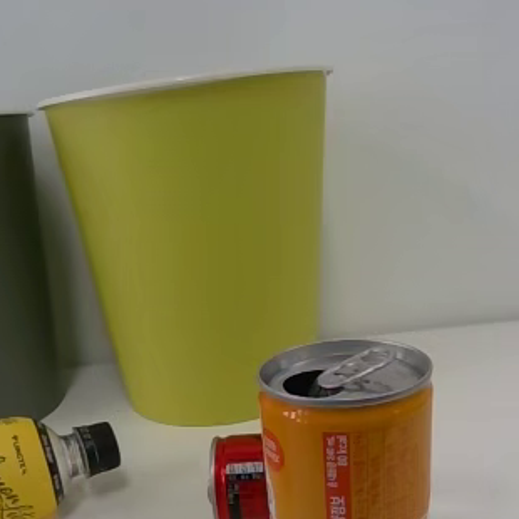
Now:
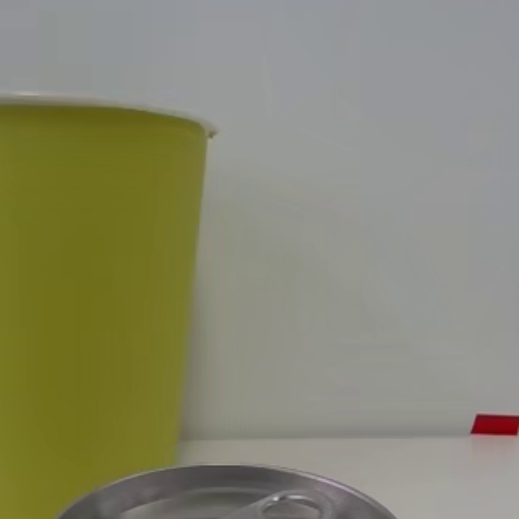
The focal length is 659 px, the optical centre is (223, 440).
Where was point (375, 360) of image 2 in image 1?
[485, 250]
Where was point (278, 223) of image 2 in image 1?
[386, 135]
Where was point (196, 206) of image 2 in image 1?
[319, 139]
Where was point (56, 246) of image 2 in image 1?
[216, 193]
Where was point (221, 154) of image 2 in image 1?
[330, 81]
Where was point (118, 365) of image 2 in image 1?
[268, 282]
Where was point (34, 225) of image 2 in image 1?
[199, 179]
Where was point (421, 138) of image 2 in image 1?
[517, 31]
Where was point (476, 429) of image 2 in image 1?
out of view
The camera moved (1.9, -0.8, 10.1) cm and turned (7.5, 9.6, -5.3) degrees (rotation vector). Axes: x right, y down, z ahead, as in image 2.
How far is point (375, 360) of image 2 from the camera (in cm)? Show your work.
Match in image 1: (485, 250)
Lens distortion: small
Without the rotation = (485, 250) rotated by (-7.5, -9.6, 5.3) degrees = (370, 366)
Parallax in y = 366 - 360 = 6 px, too small to triangulate
Depth by eye ≈ 55.8 cm
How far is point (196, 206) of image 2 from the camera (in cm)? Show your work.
Match in image 1: (319, 139)
Lens distortion: small
Without the rotation = (319, 139) rotated by (-7.5, -9.6, 5.3) degrees = (228, 245)
Parallax in y = 245 - 206 = 39 px
Pixels from centre = 245 - 440 = -195 px
Depth = (focal length * move down - pixels from centre * move ahead) / parallax = (659 * (-0.8) - (-195) * 10.1) / 39 = (-527.2 - (-1969.5)) / 39 = 1442.3 / 39 = 37.0 cm
